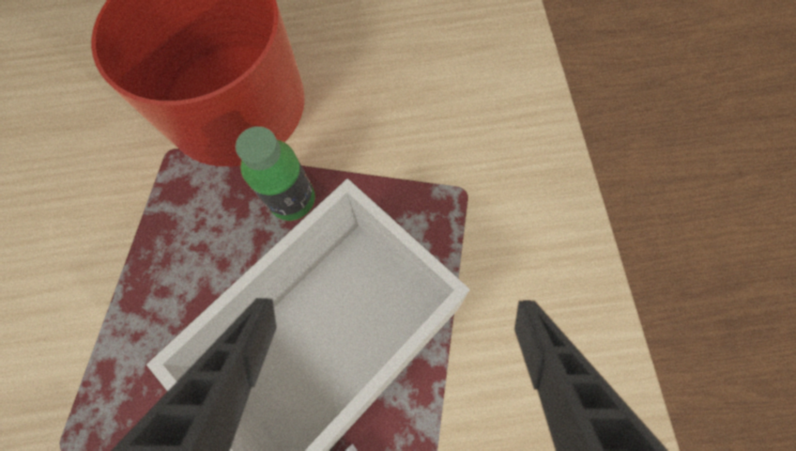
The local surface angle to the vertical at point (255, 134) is 90 deg.
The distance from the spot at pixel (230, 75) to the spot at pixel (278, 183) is 0.193 m.
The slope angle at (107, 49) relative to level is 89 deg.
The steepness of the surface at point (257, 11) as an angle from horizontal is 88 deg.
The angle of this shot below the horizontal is 71 deg.
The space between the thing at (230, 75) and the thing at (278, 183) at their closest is 0.028 m.
